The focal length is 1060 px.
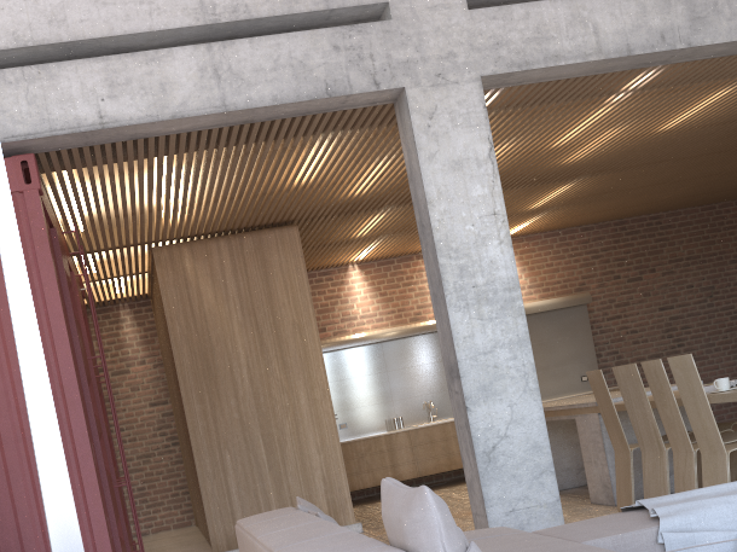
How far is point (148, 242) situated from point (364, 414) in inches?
190

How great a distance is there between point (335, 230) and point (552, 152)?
9.26ft

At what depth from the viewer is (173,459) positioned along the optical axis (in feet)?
46.5

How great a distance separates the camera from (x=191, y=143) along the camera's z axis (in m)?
7.51

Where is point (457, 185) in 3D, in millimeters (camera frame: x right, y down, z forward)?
(585, -583, 7203)

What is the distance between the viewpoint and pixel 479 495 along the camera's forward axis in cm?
699

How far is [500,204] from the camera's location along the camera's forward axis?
7241 millimetres

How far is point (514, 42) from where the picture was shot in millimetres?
7436

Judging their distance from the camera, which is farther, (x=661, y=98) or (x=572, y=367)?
(x=572, y=367)

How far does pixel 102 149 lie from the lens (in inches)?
301

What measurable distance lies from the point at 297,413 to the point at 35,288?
4.41 m

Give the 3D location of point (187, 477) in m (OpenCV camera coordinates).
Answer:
(-2.42, 2.68, 13.94)

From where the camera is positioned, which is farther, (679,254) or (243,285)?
(679,254)

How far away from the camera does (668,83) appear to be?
8.61 m

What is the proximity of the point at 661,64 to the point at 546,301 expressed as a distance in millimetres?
7251

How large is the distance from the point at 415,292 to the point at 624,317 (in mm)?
3192

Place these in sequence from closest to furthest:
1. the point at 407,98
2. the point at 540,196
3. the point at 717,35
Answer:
the point at 407,98
the point at 717,35
the point at 540,196

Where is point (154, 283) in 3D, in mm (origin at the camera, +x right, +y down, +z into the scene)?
(-2507, 92, 12493)

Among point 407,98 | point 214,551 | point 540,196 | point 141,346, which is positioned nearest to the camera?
point 407,98

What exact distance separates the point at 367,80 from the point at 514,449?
2601 millimetres

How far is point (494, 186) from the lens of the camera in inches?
286

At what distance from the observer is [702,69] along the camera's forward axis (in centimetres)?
838

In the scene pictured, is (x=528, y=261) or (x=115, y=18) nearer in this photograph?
(x=115, y=18)
